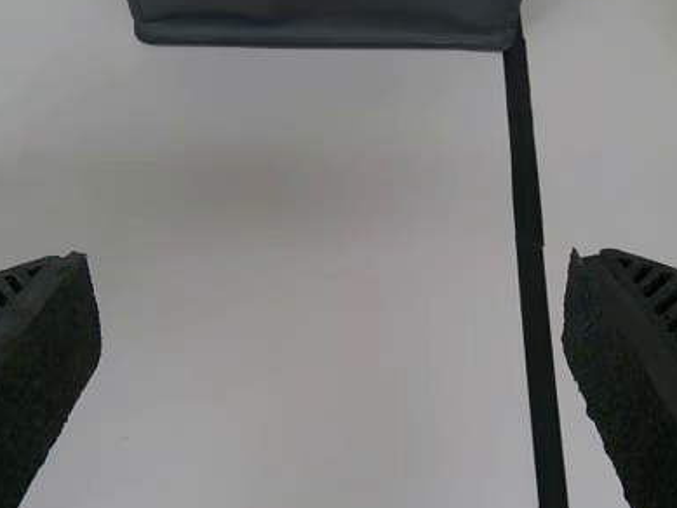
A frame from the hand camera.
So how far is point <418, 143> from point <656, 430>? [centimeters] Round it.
43

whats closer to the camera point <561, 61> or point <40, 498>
point <40, 498>

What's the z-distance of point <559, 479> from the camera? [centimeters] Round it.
40

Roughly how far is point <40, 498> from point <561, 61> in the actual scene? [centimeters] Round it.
47

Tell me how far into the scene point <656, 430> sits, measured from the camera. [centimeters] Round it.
8

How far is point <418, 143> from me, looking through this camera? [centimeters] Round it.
50

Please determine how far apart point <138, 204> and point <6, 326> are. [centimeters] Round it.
41

